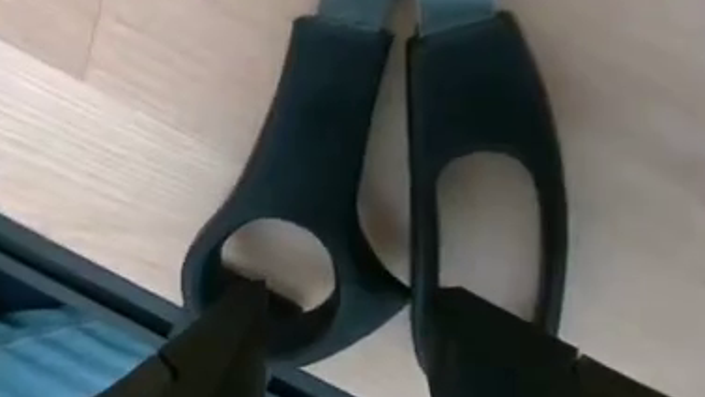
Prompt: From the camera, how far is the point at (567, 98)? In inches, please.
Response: Its depth is about 4.1 inches.

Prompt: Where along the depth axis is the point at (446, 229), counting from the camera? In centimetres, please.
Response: The depth is 12.2 centimetres.

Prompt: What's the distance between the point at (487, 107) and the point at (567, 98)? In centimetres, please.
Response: Around 1.4 centimetres.

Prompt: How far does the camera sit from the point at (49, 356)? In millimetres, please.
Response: I'd say 503 millimetres.

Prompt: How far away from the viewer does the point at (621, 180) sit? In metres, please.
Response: It's 0.109 metres away.

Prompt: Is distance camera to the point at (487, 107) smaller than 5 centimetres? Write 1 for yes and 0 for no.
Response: 0

